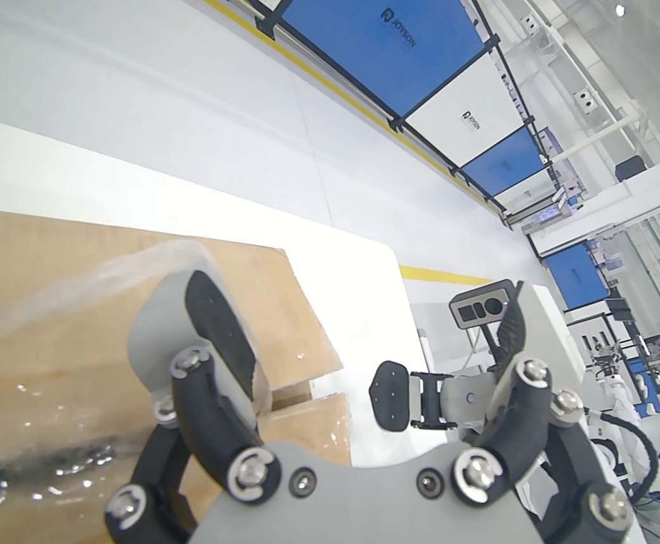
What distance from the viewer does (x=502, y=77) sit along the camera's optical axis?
2.460 meters

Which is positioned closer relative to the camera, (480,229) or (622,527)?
(622,527)

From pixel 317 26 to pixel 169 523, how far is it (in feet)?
8.408

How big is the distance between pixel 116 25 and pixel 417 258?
6.523 ft

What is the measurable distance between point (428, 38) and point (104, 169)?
101.76 inches

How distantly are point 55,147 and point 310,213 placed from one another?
49.30 inches

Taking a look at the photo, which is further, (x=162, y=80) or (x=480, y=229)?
(x=480, y=229)

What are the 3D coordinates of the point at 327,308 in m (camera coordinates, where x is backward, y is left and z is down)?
(-0.515, 0.003, 0.061)

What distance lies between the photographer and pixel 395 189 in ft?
7.758

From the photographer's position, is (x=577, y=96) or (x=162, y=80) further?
(x=577, y=96)

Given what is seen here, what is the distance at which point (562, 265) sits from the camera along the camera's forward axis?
16.383 ft

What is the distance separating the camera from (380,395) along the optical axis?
10.16 inches

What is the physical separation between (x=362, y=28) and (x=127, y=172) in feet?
7.595

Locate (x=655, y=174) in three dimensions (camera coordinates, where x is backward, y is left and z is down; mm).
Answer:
(-3620, -4712, -1434)

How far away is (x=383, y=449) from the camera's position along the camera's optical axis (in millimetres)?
474

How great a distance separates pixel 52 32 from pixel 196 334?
152.7cm

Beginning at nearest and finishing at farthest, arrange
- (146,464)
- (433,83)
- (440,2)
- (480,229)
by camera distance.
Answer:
(146,464) < (440,2) < (433,83) < (480,229)

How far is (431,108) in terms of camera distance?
8.939 feet

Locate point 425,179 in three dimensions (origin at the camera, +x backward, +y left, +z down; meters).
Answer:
(-2.924, -0.955, -0.930)

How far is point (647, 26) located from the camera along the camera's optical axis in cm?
336.5

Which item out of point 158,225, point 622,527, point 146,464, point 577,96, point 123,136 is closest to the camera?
point 622,527

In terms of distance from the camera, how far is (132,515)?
0.218ft

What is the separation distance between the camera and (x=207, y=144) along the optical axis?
4.213 ft
